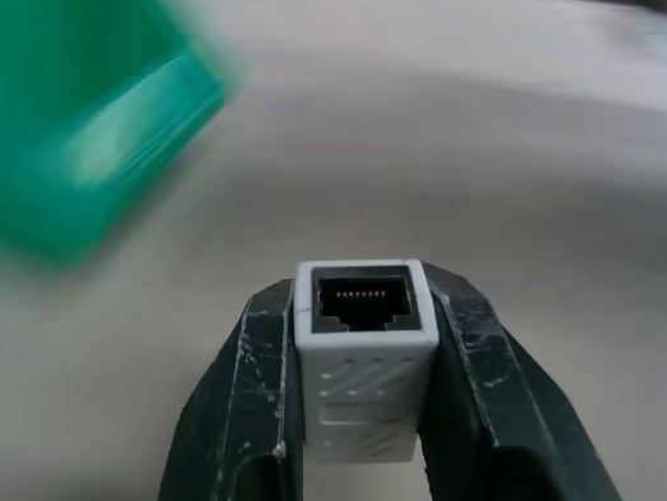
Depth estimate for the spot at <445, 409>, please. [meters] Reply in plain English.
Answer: From the viewpoint of this photo, the spot at <445, 409> is 0.068 m away.
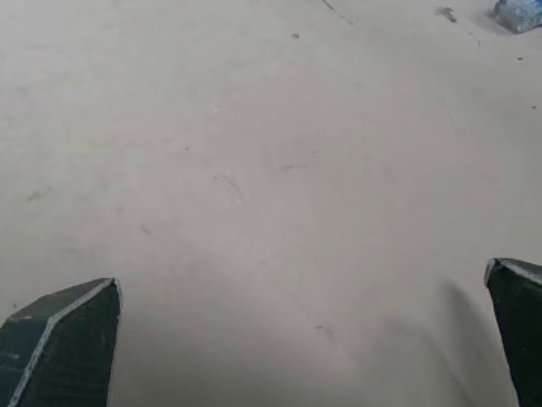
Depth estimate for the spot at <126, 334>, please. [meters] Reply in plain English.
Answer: From the viewpoint of this photo, the spot at <126, 334> is 0.105 m away.
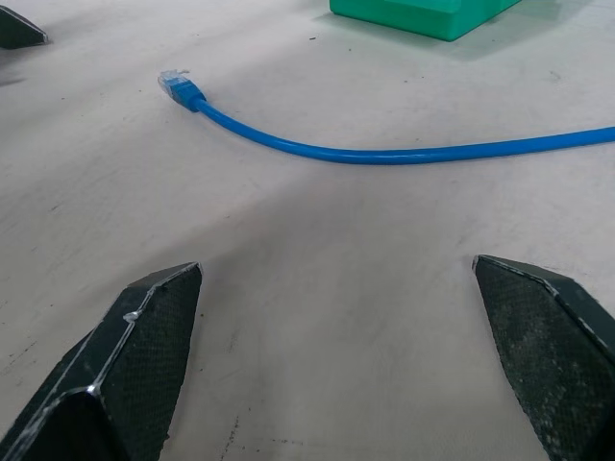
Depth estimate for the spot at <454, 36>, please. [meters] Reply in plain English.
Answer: From the viewpoint of this photo, the spot at <454, 36> is 0.200 m away.
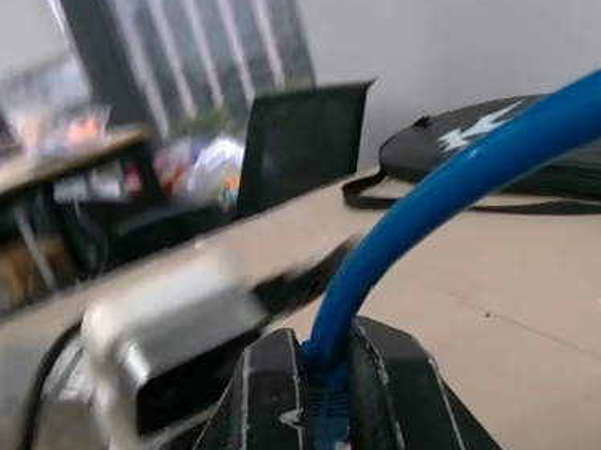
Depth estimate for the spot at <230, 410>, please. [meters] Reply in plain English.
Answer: From the viewpoint of this photo, the spot at <230, 410> is 0.072 m away.
